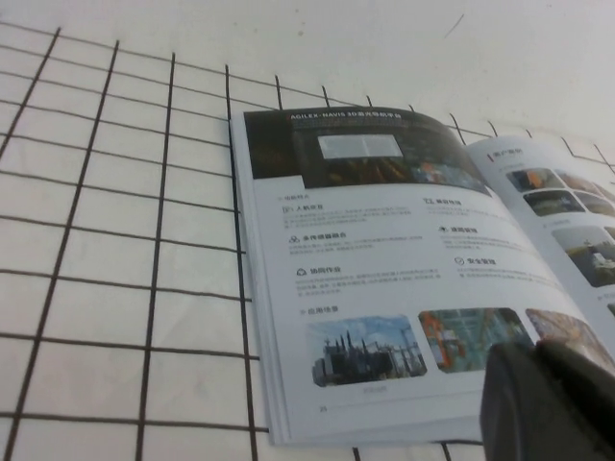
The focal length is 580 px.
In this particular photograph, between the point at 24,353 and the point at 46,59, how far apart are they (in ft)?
0.945

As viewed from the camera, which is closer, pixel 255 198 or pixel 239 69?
pixel 255 198

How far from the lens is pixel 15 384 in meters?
0.250

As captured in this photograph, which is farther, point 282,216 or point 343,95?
point 343,95

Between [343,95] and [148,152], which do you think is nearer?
[148,152]

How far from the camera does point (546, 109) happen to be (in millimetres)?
661

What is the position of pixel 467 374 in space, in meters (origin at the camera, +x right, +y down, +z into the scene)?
(0.084, 0.070, 0.300)

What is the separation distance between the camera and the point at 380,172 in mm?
429

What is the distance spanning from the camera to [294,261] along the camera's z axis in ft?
1.154

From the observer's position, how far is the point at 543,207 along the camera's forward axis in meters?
0.465

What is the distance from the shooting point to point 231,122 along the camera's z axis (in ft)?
1.547

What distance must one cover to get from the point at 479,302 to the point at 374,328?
0.225ft

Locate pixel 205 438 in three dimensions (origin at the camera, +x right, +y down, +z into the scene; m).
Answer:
(-0.043, 0.088, 0.257)

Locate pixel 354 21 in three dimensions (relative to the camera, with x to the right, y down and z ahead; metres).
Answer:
(0.048, -0.206, 0.555)

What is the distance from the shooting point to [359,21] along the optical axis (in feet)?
1.825

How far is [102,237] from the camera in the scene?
33.2cm

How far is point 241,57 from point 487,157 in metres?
0.249

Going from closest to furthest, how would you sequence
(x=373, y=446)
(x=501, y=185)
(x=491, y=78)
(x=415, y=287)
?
1. (x=373, y=446)
2. (x=415, y=287)
3. (x=501, y=185)
4. (x=491, y=78)

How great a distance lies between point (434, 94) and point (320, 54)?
0.451ft

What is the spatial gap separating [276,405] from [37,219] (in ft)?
0.559

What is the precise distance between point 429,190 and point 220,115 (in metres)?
0.183

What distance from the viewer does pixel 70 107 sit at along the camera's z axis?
1.382 feet

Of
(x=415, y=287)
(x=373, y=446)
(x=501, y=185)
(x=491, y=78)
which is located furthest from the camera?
(x=491, y=78)
